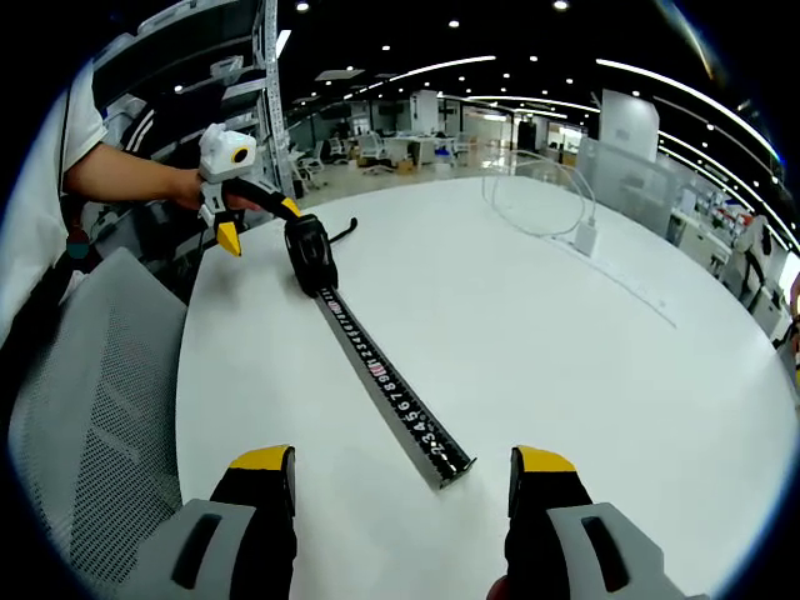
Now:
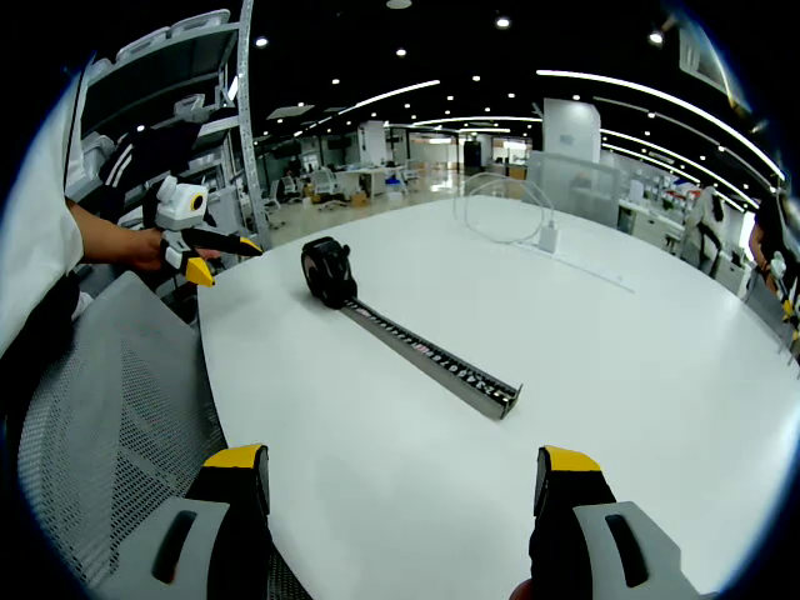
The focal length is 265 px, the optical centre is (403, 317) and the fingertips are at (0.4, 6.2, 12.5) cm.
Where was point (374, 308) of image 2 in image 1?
[348, 302]
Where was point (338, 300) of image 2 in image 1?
[312, 289]
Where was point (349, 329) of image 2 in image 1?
[315, 324]
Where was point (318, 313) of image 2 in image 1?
[293, 299]
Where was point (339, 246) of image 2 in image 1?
[320, 227]
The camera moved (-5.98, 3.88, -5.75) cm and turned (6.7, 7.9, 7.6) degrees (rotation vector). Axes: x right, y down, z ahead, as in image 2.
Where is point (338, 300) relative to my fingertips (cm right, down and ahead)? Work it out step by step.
In image 1: (312, 289)
Lens distortion: small
With the camera's turn undone = (312, 289) rotated by (-6.7, -7.9, -7.6) degrees = (268, 335)
Shift in x = 268 - 338 = -70 px
Pixels from centre = 268 - 403 = -135 px
Depth = (focal length * move right - pixels from centre * move ahead) / shift = (265 * (-5.98) - (-135) * (-5.75)) / (-70) = (-1584.7 - 776.25) / (-70) = -2360.95 / (-70) = 33.7 cm
Right of the camera ≈ -8.5 cm
Down from the camera ≈ -2.2 cm
Offset = (right, down, depth) - fingertips = (-8.5, -2.2, 33.7) - (0.4, 6.2, 12.5) = (-8.9, -8.4, 21.2) cm
If I closed now, would that point be between the fingertips? no
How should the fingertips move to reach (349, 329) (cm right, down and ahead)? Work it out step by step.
In image 1: (315, 324)
Lens distortion: small
With the camera's turn undone = (315, 324) rotated by (-6.7, -7.9, -7.6) degrees = (275, 372)
Shift in x = 275 - 349 = -74 px
Pixels from centre = 275 - 403 = -128 px
Depth = (focal length * move right - pixels from centre * move ahead) / shift = (265 * (-5.98) - (-128) * (-5.75)) / (-74) = (-1584.7 - 736) / (-74) = -2320.7 / (-74) = 31.4 cm
Right of the camera = (x - centre x) * depth / focal length = (349 - 403) * 31.4 / 265 = -6.4 cm
Down from the camera = (y - centre y) * depth / focal length = (329 - 317) * 31.4 / 265 = 1.4 cm
Offset = (right, down, depth) - fingertips = (-6.4, 1.4, 31.4) - (0.4, 6.2, 12.5) = (-6.8, -4.8, 18.9) cm
If I closed now, would that point be between the fingertips? no
